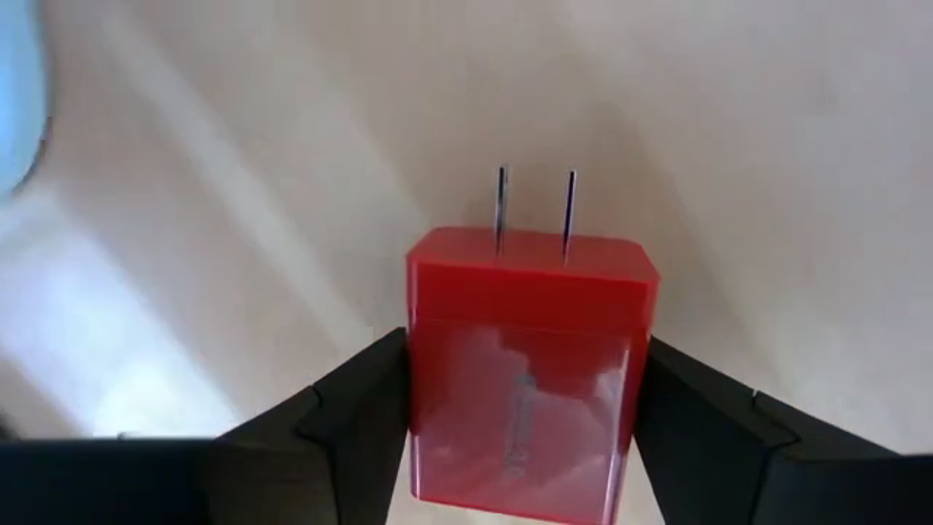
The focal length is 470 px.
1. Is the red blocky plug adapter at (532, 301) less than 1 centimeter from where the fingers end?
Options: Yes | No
No
